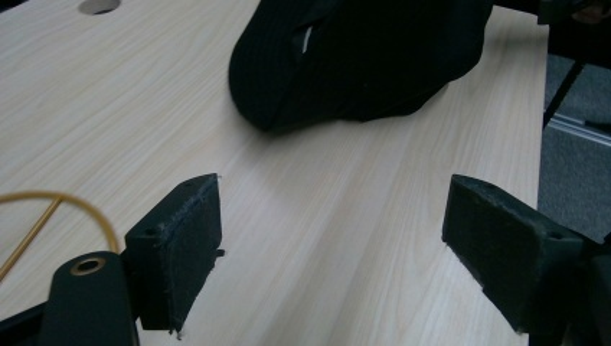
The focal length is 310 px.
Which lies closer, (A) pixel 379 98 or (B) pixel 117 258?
(B) pixel 117 258

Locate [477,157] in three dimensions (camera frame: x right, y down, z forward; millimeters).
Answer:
(146, -13, 264)

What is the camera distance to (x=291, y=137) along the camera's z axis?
269mm

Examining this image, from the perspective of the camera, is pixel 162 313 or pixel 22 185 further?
pixel 22 185

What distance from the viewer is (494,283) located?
7.8cm

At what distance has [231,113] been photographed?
0.928ft

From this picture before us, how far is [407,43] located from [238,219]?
181mm

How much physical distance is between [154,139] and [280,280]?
16.0cm

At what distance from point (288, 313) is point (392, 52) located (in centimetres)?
19.8

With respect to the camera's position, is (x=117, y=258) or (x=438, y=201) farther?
(x=438, y=201)

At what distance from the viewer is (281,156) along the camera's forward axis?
257mm

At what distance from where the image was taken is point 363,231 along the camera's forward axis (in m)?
0.22

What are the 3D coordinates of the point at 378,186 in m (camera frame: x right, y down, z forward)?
(0.056, 0.010, 0.243)

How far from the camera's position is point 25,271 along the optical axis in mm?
197

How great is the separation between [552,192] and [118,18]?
1.32 metres

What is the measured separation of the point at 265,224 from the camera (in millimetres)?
222

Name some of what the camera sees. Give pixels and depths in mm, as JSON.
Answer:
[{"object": "cap", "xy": [360, 58], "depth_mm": 230}]

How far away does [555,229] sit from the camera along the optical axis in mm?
66
